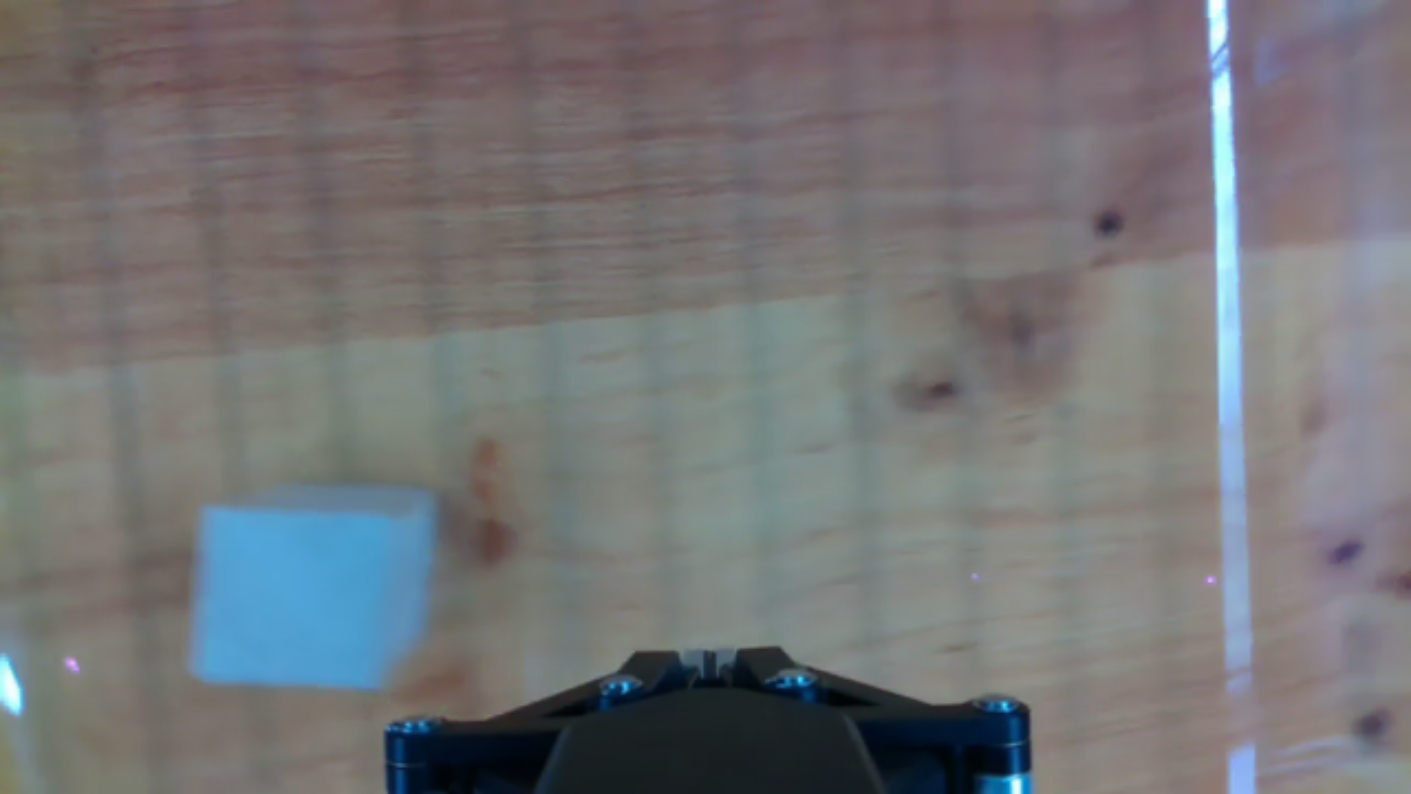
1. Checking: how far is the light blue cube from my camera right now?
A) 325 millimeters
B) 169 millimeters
A
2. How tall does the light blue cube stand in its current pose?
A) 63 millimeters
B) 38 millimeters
A
